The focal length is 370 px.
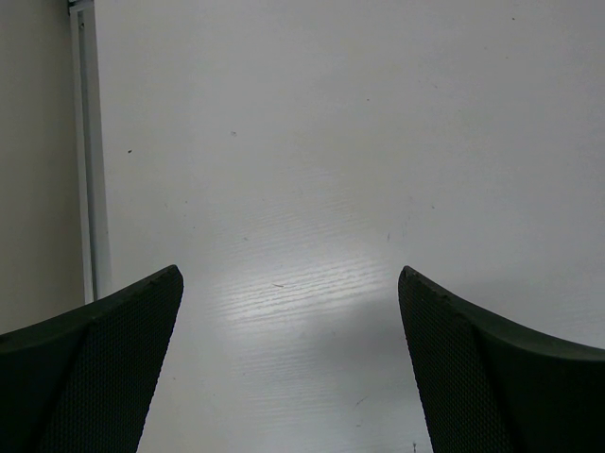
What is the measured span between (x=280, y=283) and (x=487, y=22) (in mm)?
343

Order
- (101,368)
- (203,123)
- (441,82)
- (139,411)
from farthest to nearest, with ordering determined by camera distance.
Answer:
(203,123)
(441,82)
(139,411)
(101,368)

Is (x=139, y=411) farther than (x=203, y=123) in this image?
No

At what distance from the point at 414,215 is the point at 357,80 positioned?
6.11 inches

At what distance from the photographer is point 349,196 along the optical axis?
14.39 inches

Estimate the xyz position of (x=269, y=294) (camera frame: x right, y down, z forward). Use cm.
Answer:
(-3.1, 6.2, 35.8)

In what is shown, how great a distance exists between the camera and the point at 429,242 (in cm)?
34.6

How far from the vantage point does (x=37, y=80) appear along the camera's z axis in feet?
1.414

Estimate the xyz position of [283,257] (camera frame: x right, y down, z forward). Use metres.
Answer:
(-0.019, 0.026, 0.363)

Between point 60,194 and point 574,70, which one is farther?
point 60,194

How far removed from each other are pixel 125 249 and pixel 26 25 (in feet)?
0.976

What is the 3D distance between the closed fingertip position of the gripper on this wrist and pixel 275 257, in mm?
216

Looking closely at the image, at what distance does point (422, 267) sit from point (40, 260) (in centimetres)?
38.9

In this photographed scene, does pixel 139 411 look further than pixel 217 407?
No

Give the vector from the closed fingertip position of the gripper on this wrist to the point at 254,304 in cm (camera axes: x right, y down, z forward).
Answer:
(-4.0, 5.5, 20.9)

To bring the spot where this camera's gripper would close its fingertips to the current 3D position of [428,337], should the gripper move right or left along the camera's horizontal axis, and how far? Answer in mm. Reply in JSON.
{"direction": "right", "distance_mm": 43}

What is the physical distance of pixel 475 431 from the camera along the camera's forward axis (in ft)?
0.264

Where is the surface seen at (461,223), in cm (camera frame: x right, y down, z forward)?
(14.9, -0.6, 34.5)

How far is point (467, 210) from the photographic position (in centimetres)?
34.7

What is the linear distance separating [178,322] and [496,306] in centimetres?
29.9

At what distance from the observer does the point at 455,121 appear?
14.37 inches

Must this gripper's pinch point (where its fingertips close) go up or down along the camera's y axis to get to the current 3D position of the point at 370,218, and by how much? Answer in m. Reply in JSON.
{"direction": "up", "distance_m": 0.028}

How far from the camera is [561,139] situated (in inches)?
13.68

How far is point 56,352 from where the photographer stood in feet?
0.244

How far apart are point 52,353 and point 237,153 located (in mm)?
336

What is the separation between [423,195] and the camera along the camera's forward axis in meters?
0.355

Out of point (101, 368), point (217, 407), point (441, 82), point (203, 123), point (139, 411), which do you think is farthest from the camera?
point (203, 123)
